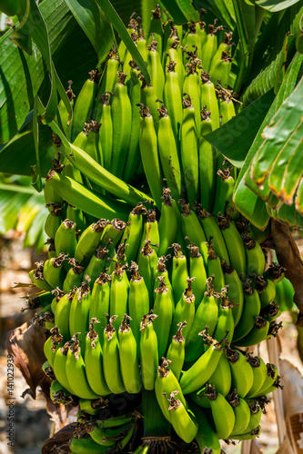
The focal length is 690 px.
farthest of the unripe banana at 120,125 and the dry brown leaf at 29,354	the dry brown leaf
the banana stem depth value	90.3 centimeters
